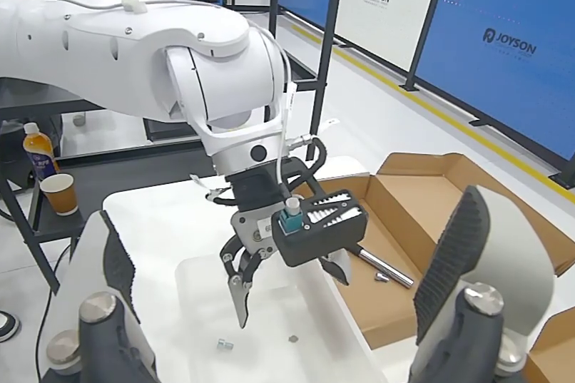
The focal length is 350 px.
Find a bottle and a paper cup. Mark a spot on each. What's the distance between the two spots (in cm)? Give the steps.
Bottle: pixel (37, 143), depth ≈ 79.0 cm
Paper cup: pixel (56, 187), depth ≈ 77.3 cm
Difference in the image plane ≈ 11.9 cm
Depth difference = 79.0 - 77.3 = 1.7 cm
Distance = √(difference in the image plane² + depth difference²) = √(11.9² + 1.7²) = 12.0 cm
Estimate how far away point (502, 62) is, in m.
1.969
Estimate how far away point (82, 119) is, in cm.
171.5
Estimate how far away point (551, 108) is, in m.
1.790
